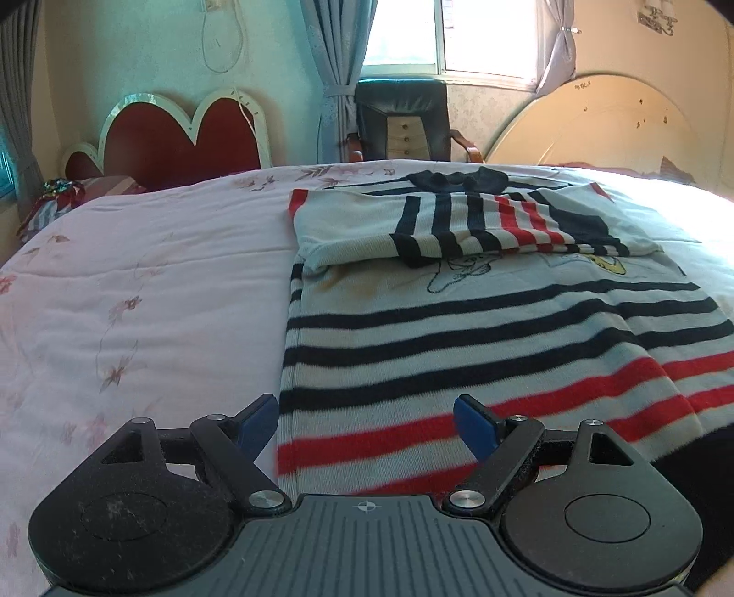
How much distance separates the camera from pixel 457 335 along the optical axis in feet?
0.735

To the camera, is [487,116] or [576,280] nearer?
[576,280]

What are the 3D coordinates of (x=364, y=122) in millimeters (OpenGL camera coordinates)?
(-9, 894, -1395)

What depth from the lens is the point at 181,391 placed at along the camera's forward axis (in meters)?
0.200

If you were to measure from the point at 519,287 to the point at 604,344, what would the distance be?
0.088 m

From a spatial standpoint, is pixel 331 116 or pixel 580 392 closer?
pixel 580 392

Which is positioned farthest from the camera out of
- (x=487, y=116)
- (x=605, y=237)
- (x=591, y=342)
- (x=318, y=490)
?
(x=487, y=116)

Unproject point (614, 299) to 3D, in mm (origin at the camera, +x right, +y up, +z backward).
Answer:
(213, 16, -240)

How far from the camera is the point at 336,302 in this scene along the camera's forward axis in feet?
0.848

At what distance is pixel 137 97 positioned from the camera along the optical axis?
4.034 ft

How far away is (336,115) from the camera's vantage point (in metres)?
1.364

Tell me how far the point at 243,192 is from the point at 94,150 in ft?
5.955

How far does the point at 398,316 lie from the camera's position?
0.245 m

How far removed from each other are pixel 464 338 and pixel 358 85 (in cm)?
153.1

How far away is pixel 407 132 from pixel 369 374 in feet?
5.011

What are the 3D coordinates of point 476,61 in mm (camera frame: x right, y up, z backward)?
(560, 1312, -1331)

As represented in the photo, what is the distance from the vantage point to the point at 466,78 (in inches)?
54.26

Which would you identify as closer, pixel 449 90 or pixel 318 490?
pixel 318 490

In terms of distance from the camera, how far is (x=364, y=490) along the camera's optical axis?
0.488 ft

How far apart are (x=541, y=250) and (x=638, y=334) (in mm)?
129

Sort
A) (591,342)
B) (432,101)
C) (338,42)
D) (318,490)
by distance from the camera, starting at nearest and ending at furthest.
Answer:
1. (318,490)
2. (591,342)
3. (338,42)
4. (432,101)

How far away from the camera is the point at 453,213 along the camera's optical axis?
0.347 meters

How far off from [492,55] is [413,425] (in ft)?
6.253
